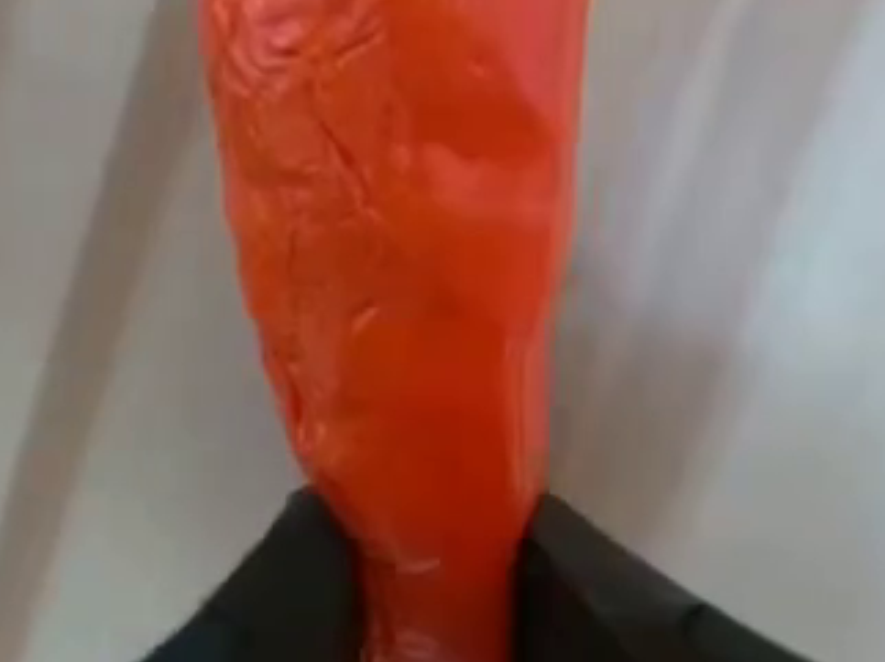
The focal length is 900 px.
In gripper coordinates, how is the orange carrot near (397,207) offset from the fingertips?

0.2 inches to the left; 1.6 inches up; 0.5 inches back

